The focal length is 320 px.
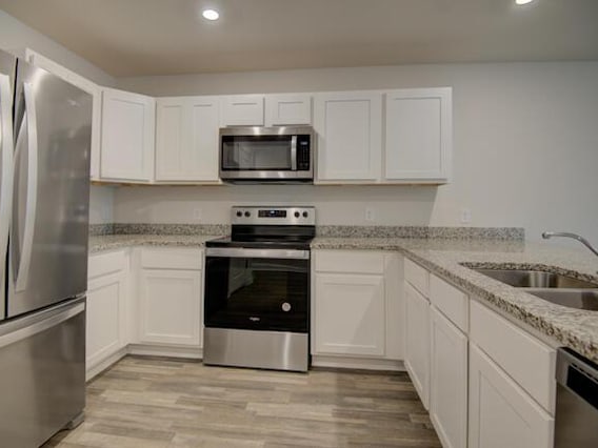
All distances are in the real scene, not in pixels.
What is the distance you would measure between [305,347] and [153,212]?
6.33 feet

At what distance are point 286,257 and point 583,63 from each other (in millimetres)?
2981

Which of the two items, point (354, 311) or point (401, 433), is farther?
point (354, 311)

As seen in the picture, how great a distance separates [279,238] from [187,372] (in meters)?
1.23

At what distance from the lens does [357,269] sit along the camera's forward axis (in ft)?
7.50

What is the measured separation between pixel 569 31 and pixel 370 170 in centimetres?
166

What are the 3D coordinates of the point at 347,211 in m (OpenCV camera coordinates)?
(0.44, -0.11, 2.86)

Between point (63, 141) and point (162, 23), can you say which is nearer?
point (63, 141)

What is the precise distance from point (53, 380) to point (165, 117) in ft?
6.64

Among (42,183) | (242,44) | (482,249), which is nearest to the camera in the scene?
(42,183)

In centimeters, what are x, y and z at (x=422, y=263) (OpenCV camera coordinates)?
(67, 21, 173)

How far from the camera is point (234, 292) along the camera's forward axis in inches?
93.0

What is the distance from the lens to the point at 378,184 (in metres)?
2.61

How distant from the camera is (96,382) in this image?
2.15 m

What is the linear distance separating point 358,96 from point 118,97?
1.89 metres

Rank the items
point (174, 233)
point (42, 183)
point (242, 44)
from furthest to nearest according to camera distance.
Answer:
point (174, 233) → point (242, 44) → point (42, 183)

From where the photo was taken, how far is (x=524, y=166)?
2.73 metres

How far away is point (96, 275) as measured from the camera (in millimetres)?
2095

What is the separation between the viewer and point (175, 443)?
1597 millimetres

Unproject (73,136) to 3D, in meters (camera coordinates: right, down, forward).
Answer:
(-1.10, -0.43, 1.58)

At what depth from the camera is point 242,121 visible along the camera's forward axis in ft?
8.60

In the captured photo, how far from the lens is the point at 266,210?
2840mm

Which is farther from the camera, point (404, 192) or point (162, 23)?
point (404, 192)
